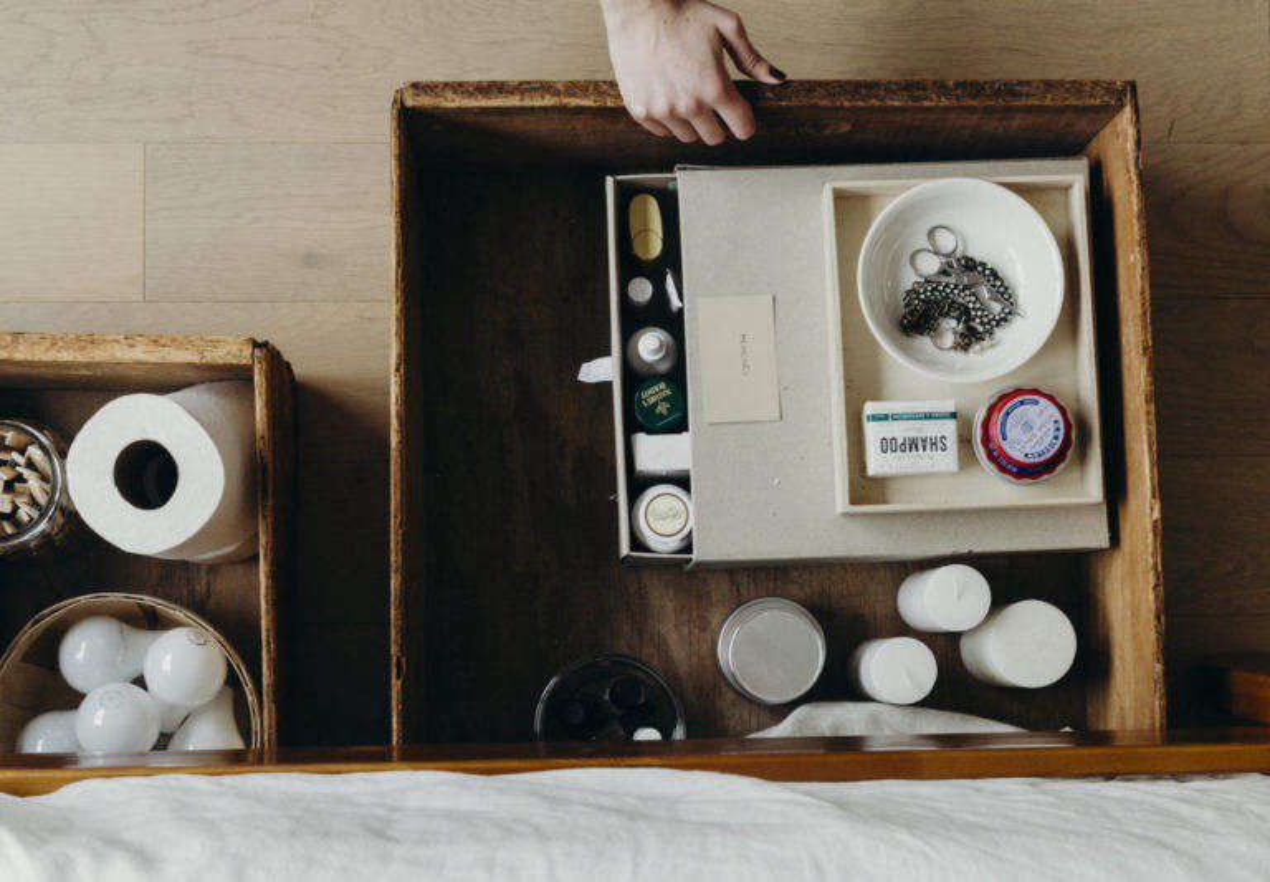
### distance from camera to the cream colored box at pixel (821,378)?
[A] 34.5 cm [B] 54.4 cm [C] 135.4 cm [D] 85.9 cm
[D] 85.9 cm

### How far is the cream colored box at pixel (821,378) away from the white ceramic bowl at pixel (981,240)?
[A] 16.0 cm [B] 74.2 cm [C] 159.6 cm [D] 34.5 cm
[A] 16.0 cm

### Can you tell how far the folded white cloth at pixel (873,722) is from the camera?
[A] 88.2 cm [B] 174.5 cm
[A] 88.2 cm

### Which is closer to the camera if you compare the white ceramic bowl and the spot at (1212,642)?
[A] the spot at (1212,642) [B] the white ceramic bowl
[B] the white ceramic bowl

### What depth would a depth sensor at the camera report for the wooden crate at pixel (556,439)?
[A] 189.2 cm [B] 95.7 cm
[B] 95.7 cm

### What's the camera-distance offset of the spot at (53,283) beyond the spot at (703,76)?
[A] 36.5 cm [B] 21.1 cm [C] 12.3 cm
[B] 21.1 cm

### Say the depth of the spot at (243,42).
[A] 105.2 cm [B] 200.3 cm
[A] 105.2 cm

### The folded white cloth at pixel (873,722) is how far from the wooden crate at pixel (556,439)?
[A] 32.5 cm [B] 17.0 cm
[A] 32.5 cm

